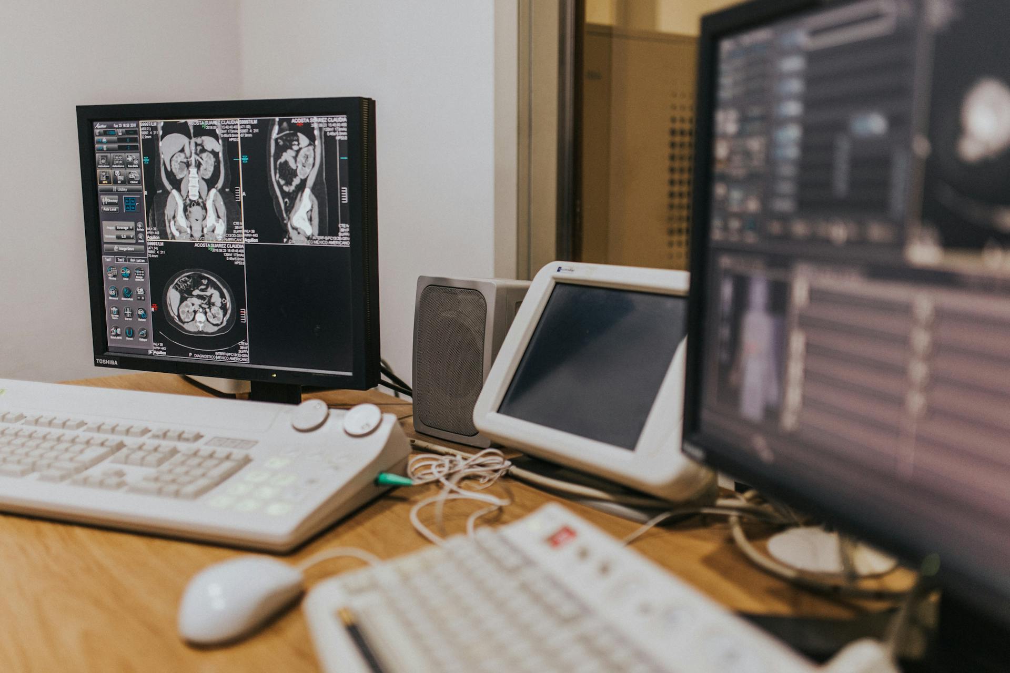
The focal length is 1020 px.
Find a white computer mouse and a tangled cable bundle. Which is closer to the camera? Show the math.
White computer mouse: pixel (235, 598), depth ≈ 78.9 cm
Tangled cable bundle: pixel (454, 486), depth ≈ 102.9 cm
Compare the depths: 78.9 < 102.9
Closer: white computer mouse
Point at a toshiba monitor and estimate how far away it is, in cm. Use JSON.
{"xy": [234, 240], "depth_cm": 118.1}
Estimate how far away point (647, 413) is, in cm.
98.1
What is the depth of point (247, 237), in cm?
117.4
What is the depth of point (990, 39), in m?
0.635
